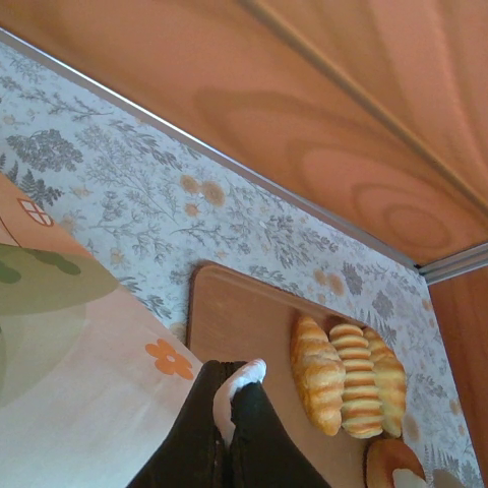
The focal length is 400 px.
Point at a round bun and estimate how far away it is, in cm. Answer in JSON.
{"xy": [387, 454], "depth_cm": 49.5}
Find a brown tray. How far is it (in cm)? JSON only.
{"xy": [241, 320], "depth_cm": 47.6}
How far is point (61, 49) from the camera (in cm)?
47.6
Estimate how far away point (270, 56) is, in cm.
49.5
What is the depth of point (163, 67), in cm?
50.3
